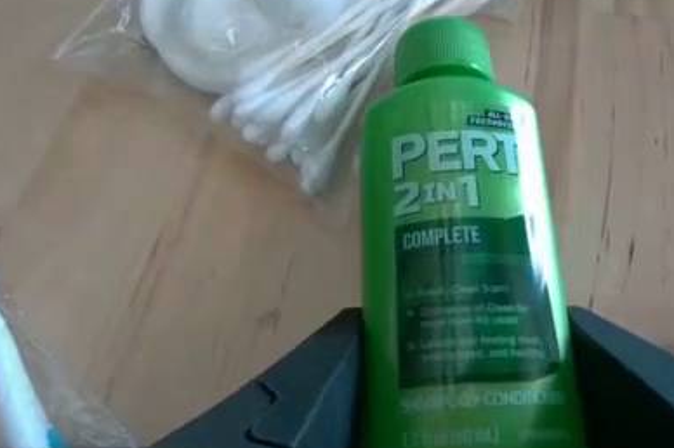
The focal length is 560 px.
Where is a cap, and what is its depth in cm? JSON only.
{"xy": [443, 42], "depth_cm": 11.9}
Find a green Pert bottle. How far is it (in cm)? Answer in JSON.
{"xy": [473, 424], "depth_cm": 8.2}
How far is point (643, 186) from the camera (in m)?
0.128
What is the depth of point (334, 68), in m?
0.131
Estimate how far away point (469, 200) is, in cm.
9.8
